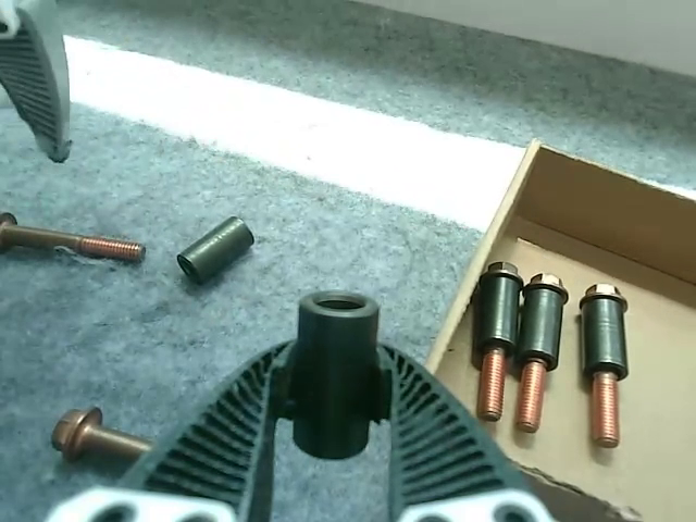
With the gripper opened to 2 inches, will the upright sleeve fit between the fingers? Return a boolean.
True
